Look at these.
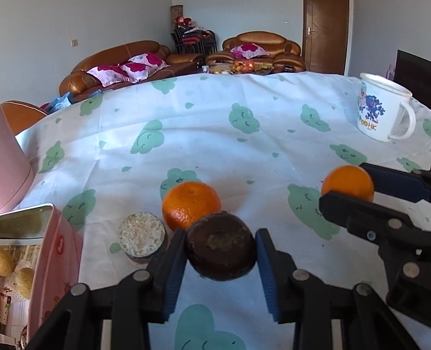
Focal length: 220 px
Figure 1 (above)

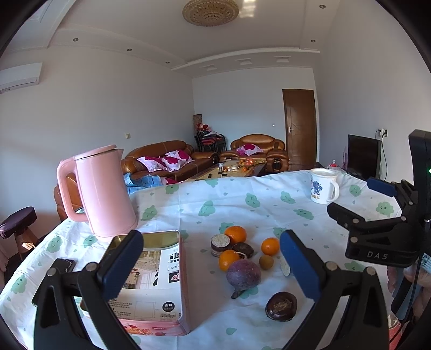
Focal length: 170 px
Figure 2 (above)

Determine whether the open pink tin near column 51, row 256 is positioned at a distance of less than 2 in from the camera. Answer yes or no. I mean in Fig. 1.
no
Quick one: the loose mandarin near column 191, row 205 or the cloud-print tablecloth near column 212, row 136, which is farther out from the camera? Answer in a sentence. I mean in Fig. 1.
Out of the cloud-print tablecloth near column 212, row 136 and the loose mandarin near column 191, row 205, the one further from the camera is the cloud-print tablecloth.
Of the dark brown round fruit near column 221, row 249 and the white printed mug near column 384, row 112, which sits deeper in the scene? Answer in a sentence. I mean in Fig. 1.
Ranking the dark brown round fruit near column 221, row 249 and the white printed mug near column 384, row 112 by depth, the farther comes out as the white printed mug.
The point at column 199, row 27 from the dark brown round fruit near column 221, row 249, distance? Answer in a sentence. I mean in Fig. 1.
The point at column 199, row 27 and the dark brown round fruit near column 221, row 249 sit about 178.3 in from each other.
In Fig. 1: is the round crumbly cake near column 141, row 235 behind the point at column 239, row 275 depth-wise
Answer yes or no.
yes
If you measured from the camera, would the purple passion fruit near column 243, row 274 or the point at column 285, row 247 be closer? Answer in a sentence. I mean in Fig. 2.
In the depth comparison of the purple passion fruit near column 243, row 274 and the point at column 285, row 247, the closer one is the point at column 285, row 247.
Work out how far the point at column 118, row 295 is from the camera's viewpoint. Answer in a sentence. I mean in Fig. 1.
From where the picture was taken, the point at column 118, row 295 is about 2.5 in away.
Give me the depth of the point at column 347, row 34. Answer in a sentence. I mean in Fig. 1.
The z-distance from the camera to the point at column 347, row 34 is 110.7 in.
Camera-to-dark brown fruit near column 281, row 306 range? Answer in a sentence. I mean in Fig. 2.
Measured from the camera, the dark brown fruit near column 281, row 306 is 5.9 in away.
